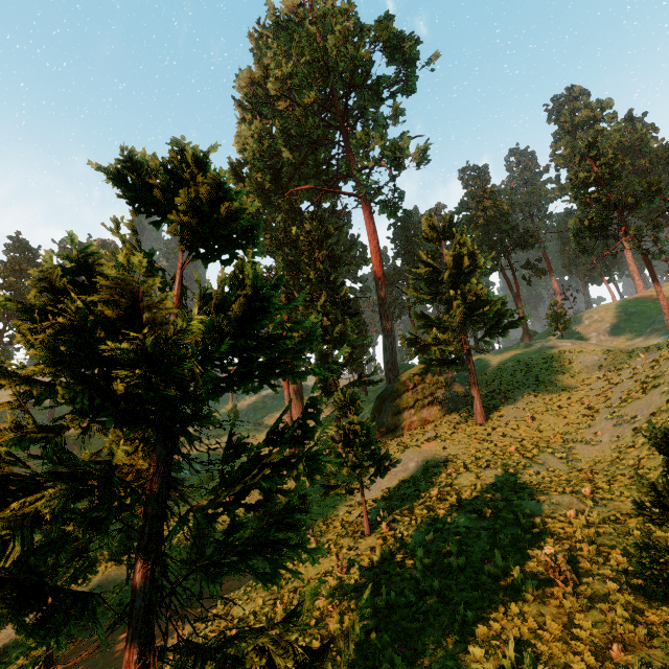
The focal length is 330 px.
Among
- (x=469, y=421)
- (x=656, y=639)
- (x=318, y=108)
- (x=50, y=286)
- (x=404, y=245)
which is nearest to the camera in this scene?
(x=50, y=286)

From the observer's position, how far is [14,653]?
14398 millimetres

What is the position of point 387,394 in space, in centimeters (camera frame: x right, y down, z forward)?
(514, 585, 3256)

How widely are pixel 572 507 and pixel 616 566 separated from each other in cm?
426

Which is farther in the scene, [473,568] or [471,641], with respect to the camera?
[473,568]

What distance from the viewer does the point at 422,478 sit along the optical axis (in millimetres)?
17844

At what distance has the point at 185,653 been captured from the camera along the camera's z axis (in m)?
4.26

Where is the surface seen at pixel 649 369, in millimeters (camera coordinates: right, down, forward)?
(17843, 1983, 18938)

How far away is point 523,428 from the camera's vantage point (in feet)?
67.6

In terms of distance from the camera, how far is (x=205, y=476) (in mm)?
34031

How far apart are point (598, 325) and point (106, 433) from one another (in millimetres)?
58087

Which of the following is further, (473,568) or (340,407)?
(340,407)

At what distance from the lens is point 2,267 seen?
52.1m

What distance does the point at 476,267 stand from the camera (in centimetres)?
2236

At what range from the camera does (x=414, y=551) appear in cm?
1121

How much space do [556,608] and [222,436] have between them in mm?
42485

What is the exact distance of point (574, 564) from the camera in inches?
312

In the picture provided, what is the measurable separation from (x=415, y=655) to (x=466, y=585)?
220 centimetres

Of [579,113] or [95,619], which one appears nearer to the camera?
[95,619]

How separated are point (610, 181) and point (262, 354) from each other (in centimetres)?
4795

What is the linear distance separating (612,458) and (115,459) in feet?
61.2

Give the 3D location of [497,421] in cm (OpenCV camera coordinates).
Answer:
(1118, 601, 2302)

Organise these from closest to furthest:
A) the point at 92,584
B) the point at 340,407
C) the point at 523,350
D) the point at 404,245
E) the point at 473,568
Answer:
the point at 473,568, the point at 340,407, the point at 92,584, the point at 523,350, the point at 404,245
